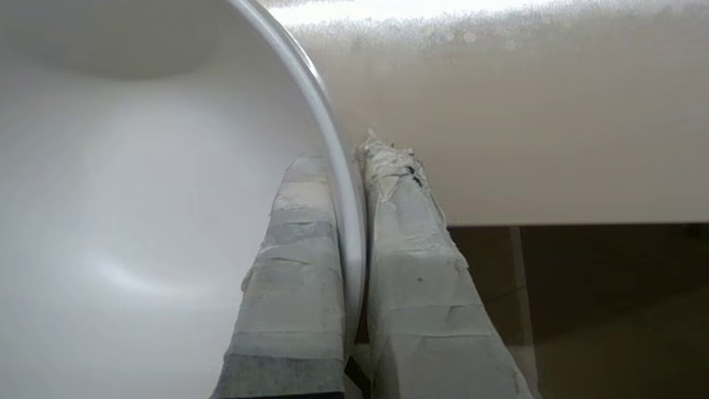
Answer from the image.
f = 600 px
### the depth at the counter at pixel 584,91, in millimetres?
approx. 227 millimetres

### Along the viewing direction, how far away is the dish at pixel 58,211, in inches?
approx. 6.3 inches

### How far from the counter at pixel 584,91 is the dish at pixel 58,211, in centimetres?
approx. 18.5 centimetres

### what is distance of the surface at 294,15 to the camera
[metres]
approx. 0.234 metres

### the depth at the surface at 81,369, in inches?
approx. 5.9 inches

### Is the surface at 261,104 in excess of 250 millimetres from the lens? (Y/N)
N

